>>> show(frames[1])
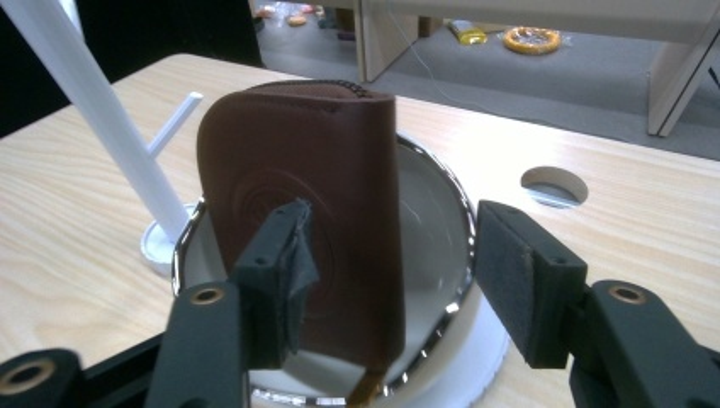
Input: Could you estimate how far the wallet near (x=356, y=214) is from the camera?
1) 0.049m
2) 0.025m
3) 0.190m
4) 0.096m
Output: 4) 0.096m
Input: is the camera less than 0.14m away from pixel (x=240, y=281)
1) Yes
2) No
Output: 1) Yes
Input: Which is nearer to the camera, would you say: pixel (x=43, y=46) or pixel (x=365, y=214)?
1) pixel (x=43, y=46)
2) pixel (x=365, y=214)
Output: 2) pixel (x=365, y=214)
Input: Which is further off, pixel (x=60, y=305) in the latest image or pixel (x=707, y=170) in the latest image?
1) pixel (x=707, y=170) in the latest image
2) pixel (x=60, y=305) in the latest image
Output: 1) pixel (x=707, y=170) in the latest image
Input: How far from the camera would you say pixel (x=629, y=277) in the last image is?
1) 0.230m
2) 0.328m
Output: 1) 0.230m
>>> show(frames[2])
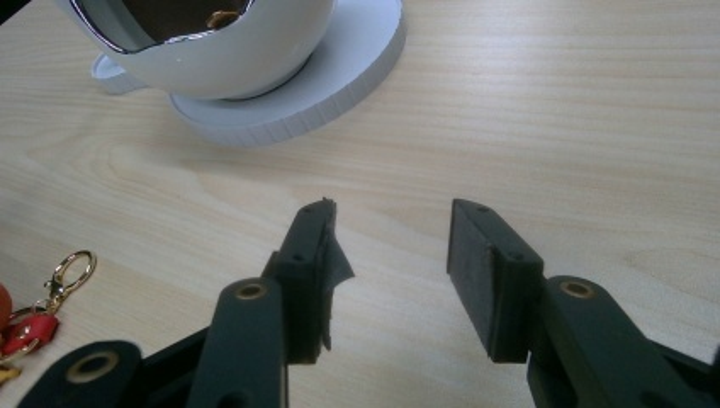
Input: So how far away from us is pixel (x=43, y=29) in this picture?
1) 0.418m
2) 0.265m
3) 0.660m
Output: 1) 0.418m
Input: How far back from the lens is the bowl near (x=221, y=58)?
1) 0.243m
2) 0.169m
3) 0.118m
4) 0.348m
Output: 2) 0.169m
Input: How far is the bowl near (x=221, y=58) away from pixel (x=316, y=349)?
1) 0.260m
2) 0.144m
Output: 2) 0.144m
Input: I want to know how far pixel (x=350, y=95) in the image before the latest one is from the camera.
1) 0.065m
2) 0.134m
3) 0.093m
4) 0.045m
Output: 3) 0.093m
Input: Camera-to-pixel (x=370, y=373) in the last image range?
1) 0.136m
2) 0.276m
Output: 1) 0.136m
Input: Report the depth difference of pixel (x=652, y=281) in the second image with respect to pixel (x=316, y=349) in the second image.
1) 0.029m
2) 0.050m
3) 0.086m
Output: 2) 0.050m
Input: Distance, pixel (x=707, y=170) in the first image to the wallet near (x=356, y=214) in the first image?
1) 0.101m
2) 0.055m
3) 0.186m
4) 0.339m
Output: 4) 0.339m
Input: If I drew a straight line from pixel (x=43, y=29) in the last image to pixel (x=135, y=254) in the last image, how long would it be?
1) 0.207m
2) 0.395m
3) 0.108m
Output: 2) 0.395m
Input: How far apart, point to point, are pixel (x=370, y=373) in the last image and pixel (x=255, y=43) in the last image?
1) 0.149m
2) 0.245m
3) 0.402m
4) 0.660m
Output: 1) 0.149m
